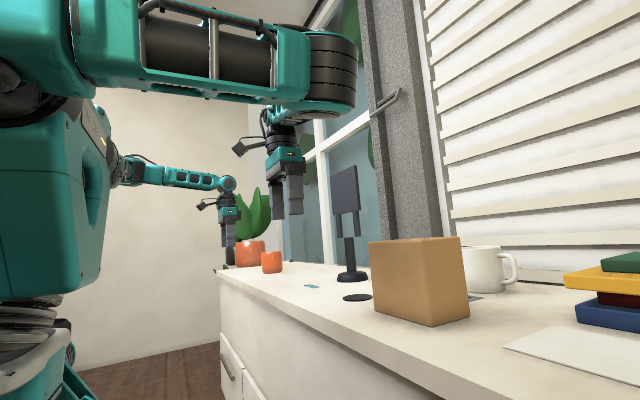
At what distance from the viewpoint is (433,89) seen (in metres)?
1.309

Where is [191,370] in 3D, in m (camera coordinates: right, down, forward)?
(-0.921, 1.222, 2.108)

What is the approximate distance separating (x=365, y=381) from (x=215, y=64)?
0.474 meters

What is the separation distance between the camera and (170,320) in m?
2.575

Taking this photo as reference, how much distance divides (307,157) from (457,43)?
1.479 meters

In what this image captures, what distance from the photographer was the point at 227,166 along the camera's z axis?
3.001m

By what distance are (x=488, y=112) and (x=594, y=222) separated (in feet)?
1.536

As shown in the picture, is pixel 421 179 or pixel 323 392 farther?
pixel 421 179

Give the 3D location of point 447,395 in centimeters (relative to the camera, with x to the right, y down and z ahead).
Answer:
(13.1, 20.0, 30.2)

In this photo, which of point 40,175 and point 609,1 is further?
point 609,1

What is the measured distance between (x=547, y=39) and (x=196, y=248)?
9.144 ft

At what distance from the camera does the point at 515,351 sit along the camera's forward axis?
333 millimetres

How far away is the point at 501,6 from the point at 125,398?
2693 millimetres

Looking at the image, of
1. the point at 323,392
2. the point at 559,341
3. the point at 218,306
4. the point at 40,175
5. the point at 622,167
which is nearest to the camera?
the point at 40,175

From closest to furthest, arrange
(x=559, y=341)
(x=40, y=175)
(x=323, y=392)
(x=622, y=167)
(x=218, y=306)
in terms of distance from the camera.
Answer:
(x=40, y=175) < (x=559, y=341) < (x=323, y=392) < (x=622, y=167) < (x=218, y=306)

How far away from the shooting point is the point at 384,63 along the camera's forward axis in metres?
1.471

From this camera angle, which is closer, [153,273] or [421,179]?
[421,179]

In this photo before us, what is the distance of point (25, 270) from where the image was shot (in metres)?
0.319

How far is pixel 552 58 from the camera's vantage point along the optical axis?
88.3 centimetres

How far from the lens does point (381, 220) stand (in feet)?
4.680

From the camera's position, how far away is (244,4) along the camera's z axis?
2.279m

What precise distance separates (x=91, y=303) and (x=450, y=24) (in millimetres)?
3038

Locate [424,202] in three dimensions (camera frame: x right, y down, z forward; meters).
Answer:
(0.444, 0.011, 1.250)
